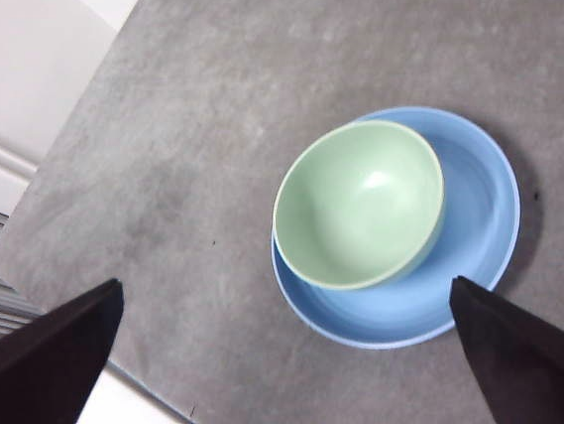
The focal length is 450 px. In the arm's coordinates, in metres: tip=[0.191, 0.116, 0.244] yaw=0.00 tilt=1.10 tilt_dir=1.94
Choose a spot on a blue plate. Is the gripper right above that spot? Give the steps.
Blue plate: pixel (404, 312)
Where the gripper would land: (497, 408)
Error right in the image ≈ -0.045 m
Error up in the image ≈ 0.066 m
Image right, in the arm's axes = (cos(yaw), sin(yaw)) = (cos(0.00), sin(0.00)) = (1.000, 0.000)
Image up, in the arm's axes = (-sin(yaw), cos(yaw)) = (0.000, 1.000)
Move = error right × image right + error up × image up = -0.045 × (1.000, 0.000) + 0.066 × (0.000, 1.000) = (-0.045, 0.066) m
New position = tip + move = (0.191, 0.116) + (-0.045, 0.066) = (0.146, 0.182) m
Distance to move = √((-0.045)² + 0.066²) = 0.080 m
Lined up (within 0.02 m)? 0.080 ≥ 0.02, so no
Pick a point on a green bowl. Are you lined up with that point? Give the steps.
Green bowl: pixel (356, 219)
Where the gripper would land: (497, 408)
Error right in the image ≈ -0.073 m
Error up in the image ≈ 0.150 m
Image right, in the arm's axes = (cos(yaw), sin(yaw)) = (cos(0.00), sin(0.00)) = (1.000, 0.000)
Image up, in the arm's axes = (-sin(yaw), cos(yaw)) = (0.000, 1.000)
Move = error right × image right + error up × image up = -0.073 × (1.000, 0.000) + 0.150 × (0.000, 1.000) = (-0.073, 0.150) m
New position = tip + move = (0.191, 0.116) + (-0.073, 0.150) = (0.118, 0.266) m
Distance to move = √((-0.073)² + 0.150²) = 0.167 m
Lined up (within 0.02 m)? 0.167 ≥ 0.02, so no
